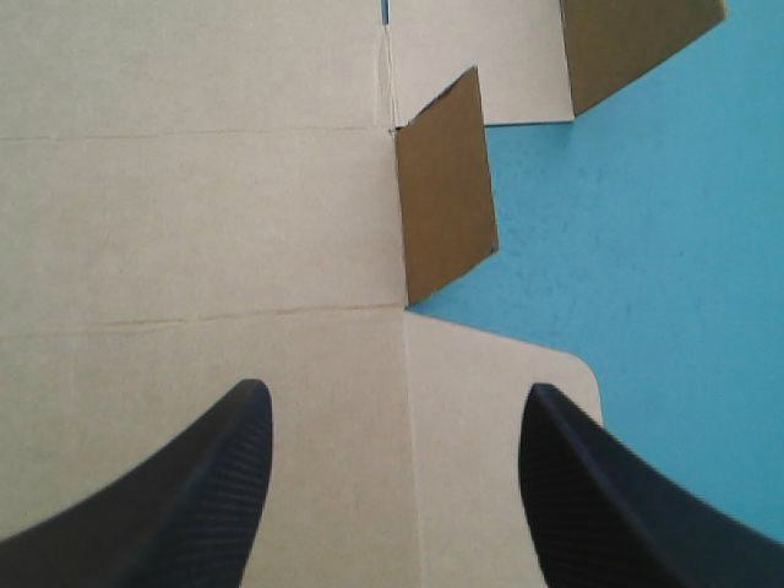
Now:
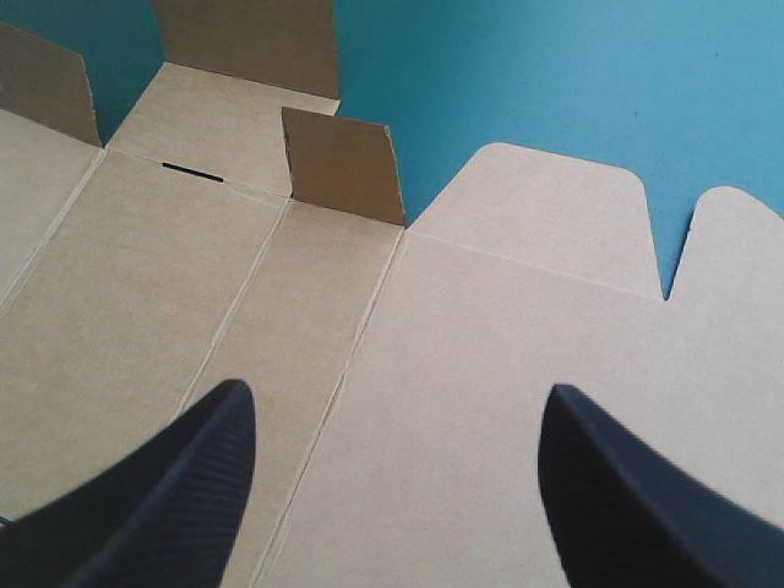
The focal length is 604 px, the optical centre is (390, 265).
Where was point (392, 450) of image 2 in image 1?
hidden
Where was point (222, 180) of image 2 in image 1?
out of view
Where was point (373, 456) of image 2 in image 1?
hidden
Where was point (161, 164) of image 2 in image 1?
out of view
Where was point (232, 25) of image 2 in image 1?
out of view
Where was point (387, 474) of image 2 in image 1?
hidden
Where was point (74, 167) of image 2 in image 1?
out of view
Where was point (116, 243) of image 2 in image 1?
out of view
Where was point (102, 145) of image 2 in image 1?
out of view
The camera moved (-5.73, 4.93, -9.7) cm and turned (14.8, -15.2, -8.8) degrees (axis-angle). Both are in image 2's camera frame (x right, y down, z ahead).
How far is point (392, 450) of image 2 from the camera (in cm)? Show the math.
Match in image 1: hidden, so can't triangulate
Estimated depth ≈ 37.7 cm
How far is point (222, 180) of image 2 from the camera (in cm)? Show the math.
Match in image 1: out of view, so can't triangulate
Estimated depth ≈ 49.1 cm
